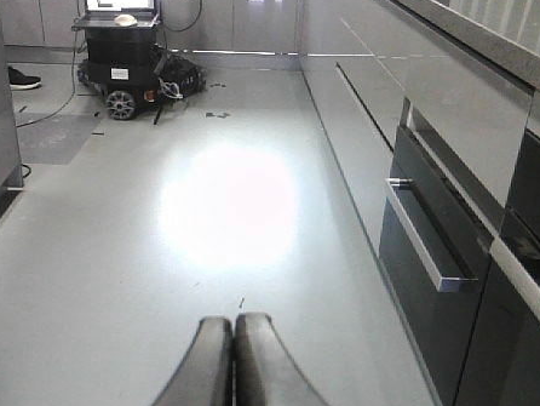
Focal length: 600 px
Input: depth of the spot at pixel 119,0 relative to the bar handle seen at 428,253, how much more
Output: about 165 cm
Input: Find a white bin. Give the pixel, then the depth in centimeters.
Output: I can't see the white bin here.
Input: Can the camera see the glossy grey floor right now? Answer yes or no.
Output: yes
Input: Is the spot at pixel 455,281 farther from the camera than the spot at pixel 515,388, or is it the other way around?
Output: the spot at pixel 455,281
